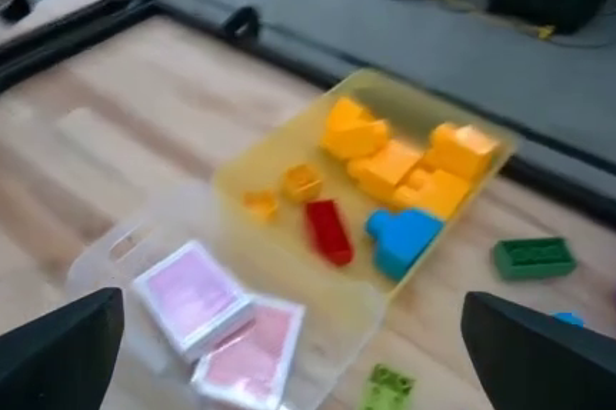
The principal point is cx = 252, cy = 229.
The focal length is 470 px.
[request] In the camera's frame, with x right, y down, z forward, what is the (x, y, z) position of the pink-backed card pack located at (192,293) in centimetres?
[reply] (-4.8, 5.1, 37.2)
